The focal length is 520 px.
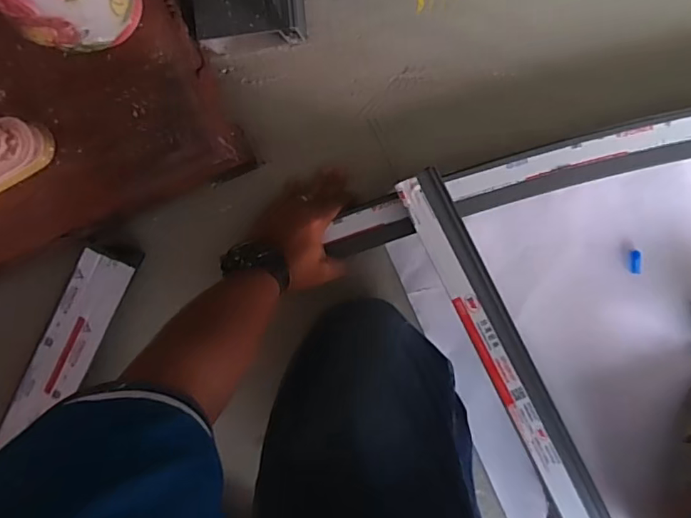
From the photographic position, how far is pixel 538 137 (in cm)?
61.7

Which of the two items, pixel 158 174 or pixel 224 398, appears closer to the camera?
pixel 224 398

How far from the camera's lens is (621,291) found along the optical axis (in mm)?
621

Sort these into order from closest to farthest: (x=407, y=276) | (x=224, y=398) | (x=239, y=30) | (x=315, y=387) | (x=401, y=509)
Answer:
(x=224, y=398), (x=401, y=509), (x=315, y=387), (x=239, y=30), (x=407, y=276)

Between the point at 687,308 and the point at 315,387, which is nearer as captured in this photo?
the point at 315,387

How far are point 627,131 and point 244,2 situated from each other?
18.05 inches

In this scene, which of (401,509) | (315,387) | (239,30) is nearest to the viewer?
(401,509)

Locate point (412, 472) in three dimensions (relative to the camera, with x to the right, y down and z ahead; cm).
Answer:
(5.9, 18.3, 47.4)

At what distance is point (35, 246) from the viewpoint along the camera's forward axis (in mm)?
702

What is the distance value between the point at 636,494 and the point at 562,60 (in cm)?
52.1

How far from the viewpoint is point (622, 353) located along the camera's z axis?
0.630 meters

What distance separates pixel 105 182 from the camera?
60.5cm

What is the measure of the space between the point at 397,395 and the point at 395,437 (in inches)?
1.54

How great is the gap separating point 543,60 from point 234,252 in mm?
423

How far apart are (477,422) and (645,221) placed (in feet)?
1.046

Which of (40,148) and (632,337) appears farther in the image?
(632,337)

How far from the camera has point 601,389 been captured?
2.101ft

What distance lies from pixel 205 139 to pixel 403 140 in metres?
0.244

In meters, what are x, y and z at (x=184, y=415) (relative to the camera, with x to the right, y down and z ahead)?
(-0.086, 0.082, 0.290)

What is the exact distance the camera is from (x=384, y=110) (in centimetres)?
63.5

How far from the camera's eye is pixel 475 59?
60.9cm

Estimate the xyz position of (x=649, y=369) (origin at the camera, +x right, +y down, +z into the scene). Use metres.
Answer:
(0.362, 0.128, 0.626)

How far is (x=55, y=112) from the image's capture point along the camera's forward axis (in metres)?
0.563
